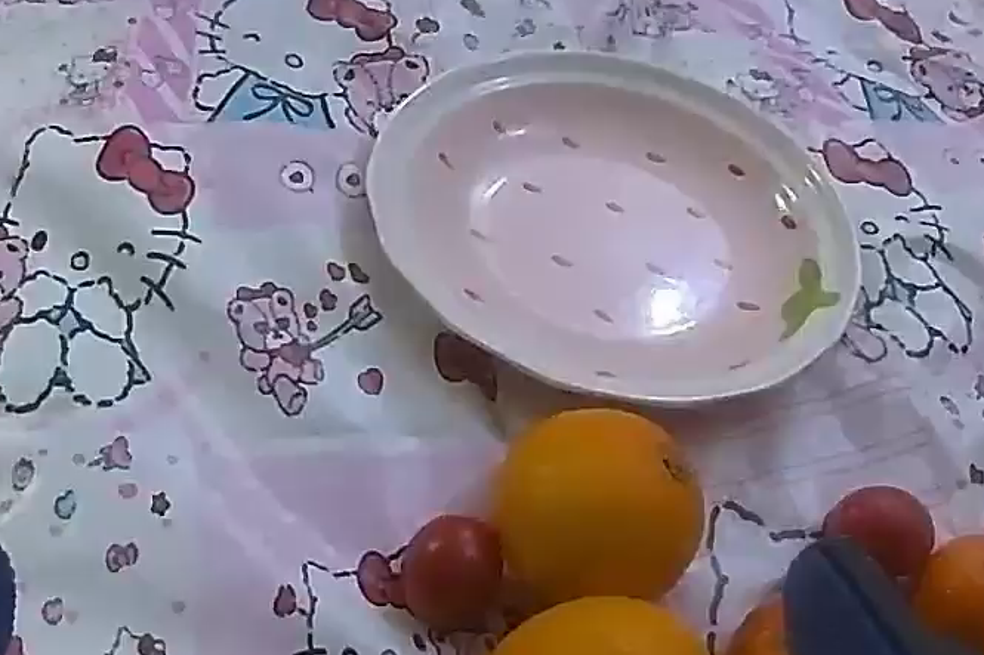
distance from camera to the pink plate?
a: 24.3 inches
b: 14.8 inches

b

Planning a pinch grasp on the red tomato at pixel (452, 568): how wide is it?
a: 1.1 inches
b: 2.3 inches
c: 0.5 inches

a

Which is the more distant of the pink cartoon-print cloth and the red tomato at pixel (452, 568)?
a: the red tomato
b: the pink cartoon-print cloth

b

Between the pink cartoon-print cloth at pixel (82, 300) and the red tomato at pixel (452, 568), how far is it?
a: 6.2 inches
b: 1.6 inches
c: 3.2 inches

a

